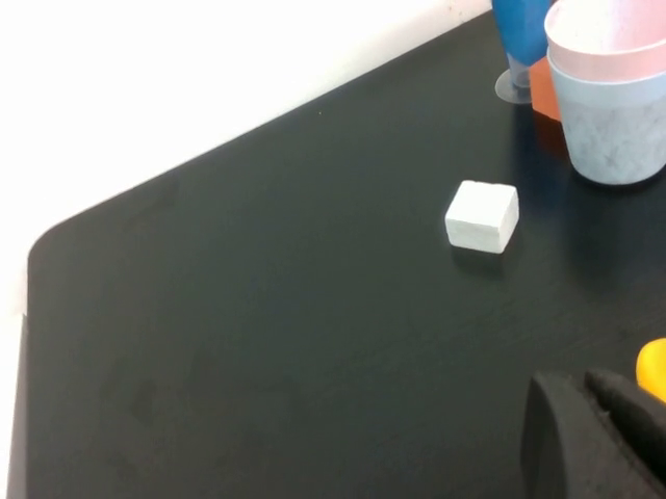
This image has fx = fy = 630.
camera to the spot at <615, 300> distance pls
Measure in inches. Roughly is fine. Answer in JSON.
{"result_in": 14}
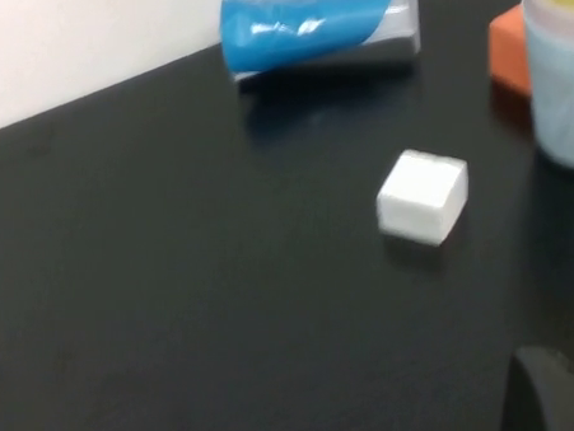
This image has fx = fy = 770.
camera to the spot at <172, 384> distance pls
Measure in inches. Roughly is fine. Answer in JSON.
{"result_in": 15}
